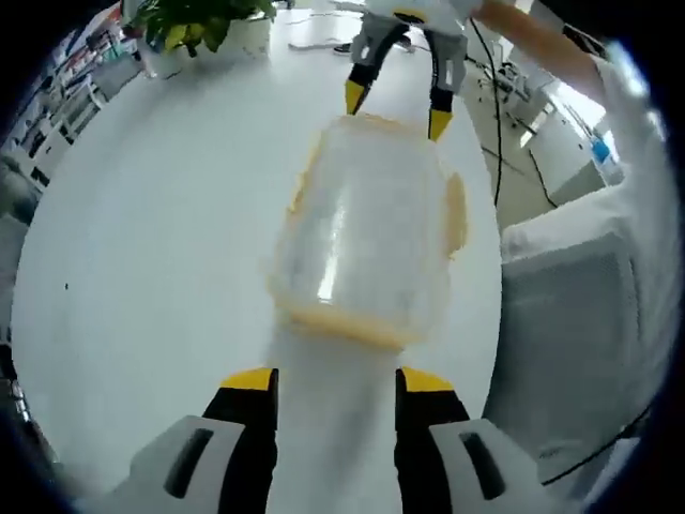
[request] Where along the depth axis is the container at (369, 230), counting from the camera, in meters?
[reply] 0.219 m
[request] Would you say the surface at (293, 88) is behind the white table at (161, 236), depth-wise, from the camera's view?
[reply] Yes
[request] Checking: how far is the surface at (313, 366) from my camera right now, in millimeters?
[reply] 174 mm
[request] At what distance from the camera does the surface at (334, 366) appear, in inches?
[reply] 6.9 in
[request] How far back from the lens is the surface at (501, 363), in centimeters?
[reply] 19.8 cm
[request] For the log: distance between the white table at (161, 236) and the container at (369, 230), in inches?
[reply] 9.0 in
